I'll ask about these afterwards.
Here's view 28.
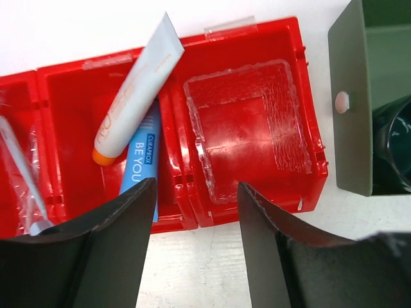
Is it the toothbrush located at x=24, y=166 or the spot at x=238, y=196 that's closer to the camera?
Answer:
spot at x=238, y=196
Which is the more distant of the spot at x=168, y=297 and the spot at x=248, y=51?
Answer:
spot at x=168, y=297
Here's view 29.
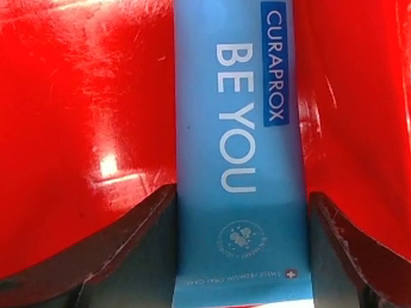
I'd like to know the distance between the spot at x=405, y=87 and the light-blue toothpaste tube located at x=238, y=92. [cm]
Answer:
4.5
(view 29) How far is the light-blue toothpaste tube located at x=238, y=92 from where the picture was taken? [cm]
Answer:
12.3
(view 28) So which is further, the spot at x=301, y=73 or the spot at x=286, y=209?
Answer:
spot at x=286, y=209
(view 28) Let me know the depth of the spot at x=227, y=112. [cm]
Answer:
28.9
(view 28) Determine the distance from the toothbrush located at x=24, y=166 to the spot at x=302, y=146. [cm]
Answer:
28.7
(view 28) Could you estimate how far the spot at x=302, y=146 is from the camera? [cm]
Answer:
20.2
